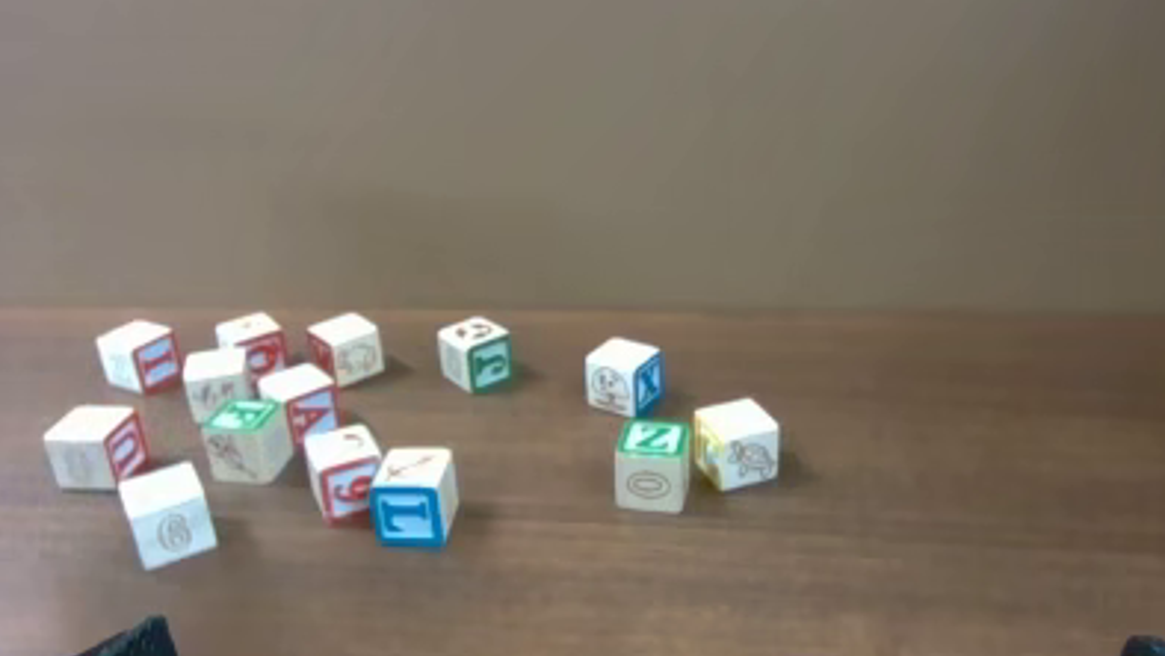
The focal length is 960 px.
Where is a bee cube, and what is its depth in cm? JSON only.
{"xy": [249, 435], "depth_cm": 45.4}
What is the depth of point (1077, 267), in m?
0.614
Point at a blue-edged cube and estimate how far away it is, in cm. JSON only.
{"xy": [412, 486], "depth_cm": 40.9}
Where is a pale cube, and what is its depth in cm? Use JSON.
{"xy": [164, 497], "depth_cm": 40.1}
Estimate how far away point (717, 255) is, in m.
0.626
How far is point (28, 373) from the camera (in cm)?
57.4
